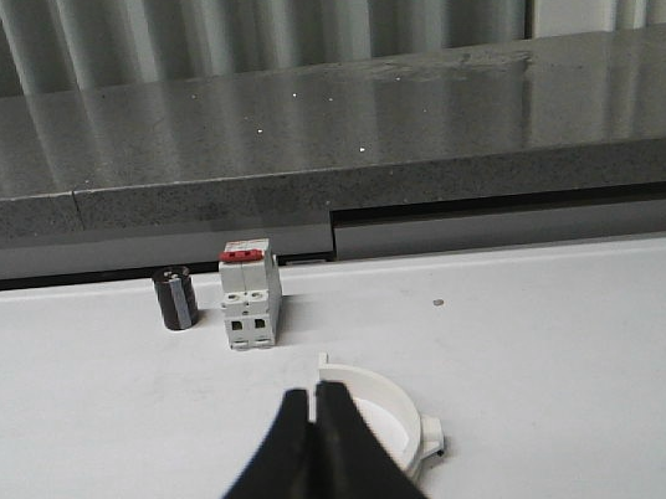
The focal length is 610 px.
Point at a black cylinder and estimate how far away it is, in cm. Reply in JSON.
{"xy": [170, 281], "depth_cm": 49.4}
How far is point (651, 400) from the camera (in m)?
0.37
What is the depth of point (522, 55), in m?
0.91
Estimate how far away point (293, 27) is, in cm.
104.0
